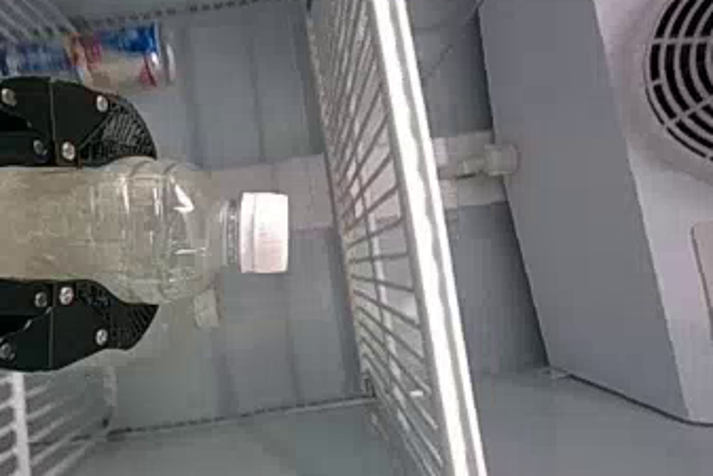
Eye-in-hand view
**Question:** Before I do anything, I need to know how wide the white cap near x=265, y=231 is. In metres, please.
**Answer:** Approximately 0.017 m.

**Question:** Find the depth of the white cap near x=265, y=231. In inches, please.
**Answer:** Approximately 6.2 in.

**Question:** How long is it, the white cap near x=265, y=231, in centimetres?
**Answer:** Approximately 2.8 cm.

